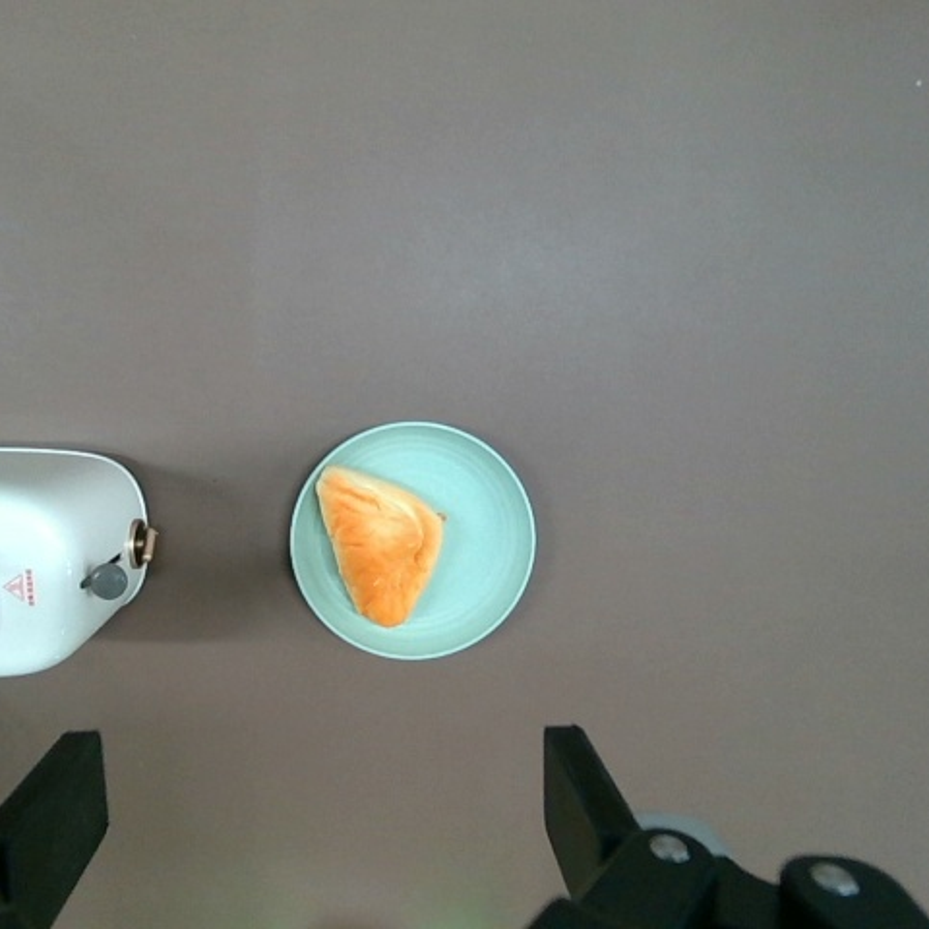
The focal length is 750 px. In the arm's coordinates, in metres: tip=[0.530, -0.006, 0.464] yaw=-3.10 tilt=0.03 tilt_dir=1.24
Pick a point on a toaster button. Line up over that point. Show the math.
Toaster button: at (107, 579)
Spot straight below the gripper: (374, 446)
Offset right in the image ≈ -0.176 m
Offset up in the image ≈ -0.068 m
Image right, in the arm's axes = (cos(yaw), sin(yaw)) = (cos(-3.10), sin(-3.10)) = (-0.999, -0.042)
Image up, in the arm's axes = (-sin(yaw), cos(yaw)) = (0.042, -0.999)
Move = offset right * image right + offset up * image up = -0.176 * (-0.999, -0.042) + (-0.068) * (0.042, -0.999) = (0.173, 0.075) m
Goal = tip + move = (0.530, -0.006) + (0.173, 0.075) = (0.703, 0.069) m
Length of the move = sqrt(0.173^2 + 0.075^2) = 0.189 m
Lined up before moving (within 0.02 m)? 0.189 >= 0.02, so no
